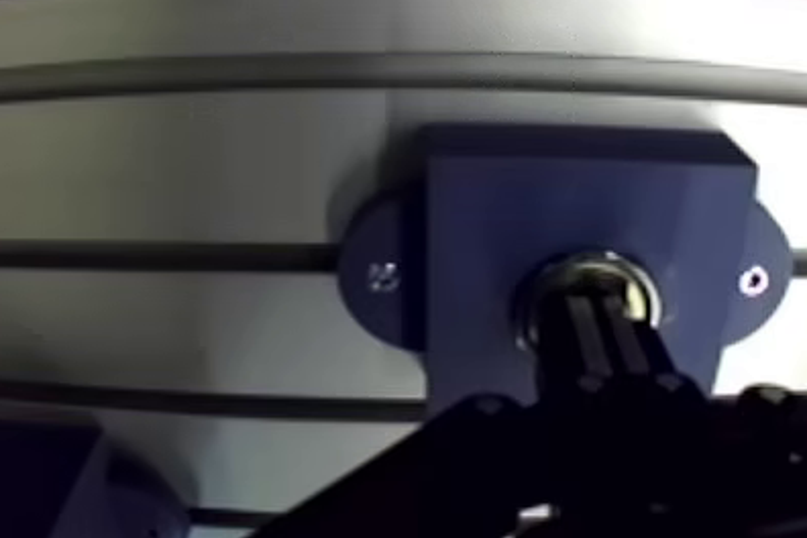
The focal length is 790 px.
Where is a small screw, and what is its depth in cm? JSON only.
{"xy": [386, 276], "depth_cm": 19.3}
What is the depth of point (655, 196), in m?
0.168
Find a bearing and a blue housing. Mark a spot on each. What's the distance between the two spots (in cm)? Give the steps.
Bearing: pixel (589, 274), depth ≈ 17.3 cm
Blue housing: pixel (583, 188), depth ≈ 16.7 cm
Offset in the image plane ≈ 1.9 cm
Depth offset = 17.3 − 16.7 = 0.6 cm
Distance = √(offset in the image plane² + depth offset²) = √(1.9² + 0.6²) = 2.0 cm
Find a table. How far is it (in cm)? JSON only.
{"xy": [104, 147], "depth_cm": 18.6}
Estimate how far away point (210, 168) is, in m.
0.190
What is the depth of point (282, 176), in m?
0.191
